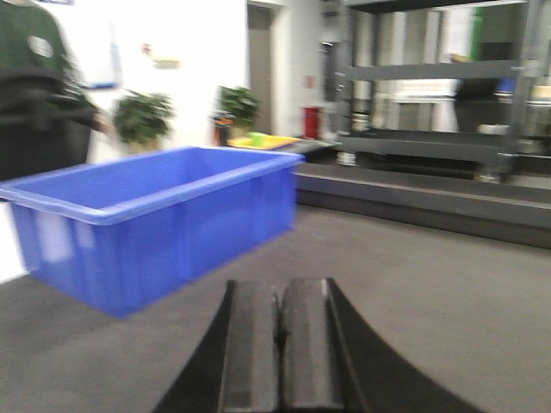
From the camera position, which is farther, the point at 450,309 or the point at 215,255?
the point at 215,255

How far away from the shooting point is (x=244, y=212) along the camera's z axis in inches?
30.91

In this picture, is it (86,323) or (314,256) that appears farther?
(314,256)

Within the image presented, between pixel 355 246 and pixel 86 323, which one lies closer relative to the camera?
pixel 86 323

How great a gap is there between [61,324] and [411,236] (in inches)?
25.91

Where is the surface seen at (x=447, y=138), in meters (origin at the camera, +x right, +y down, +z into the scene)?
(0.660, -0.208, 1.627)

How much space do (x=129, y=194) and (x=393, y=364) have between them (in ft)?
2.920

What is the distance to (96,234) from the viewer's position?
57.1 centimetres

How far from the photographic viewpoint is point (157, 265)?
638mm

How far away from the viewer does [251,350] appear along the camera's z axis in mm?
85

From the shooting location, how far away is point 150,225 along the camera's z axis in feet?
2.014

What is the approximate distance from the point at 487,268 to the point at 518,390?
11.77 inches

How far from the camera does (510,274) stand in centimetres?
70.5

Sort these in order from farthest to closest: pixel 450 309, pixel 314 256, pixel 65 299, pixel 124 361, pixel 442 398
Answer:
pixel 314 256, pixel 65 299, pixel 450 309, pixel 124 361, pixel 442 398

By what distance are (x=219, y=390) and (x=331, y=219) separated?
3.078 feet

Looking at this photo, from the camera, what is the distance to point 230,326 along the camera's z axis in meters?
0.093

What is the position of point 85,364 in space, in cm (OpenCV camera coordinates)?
(-24.3, 22.1, 54.7)

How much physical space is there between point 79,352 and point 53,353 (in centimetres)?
3.6

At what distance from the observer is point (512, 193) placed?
911 millimetres

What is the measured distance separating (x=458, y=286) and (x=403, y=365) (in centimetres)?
66.7

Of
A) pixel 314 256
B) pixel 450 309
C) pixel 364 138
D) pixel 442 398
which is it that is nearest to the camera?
pixel 442 398

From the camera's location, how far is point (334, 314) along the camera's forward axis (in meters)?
0.098

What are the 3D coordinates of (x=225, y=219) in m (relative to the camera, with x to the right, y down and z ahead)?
(-0.086, 0.049, 0.748)
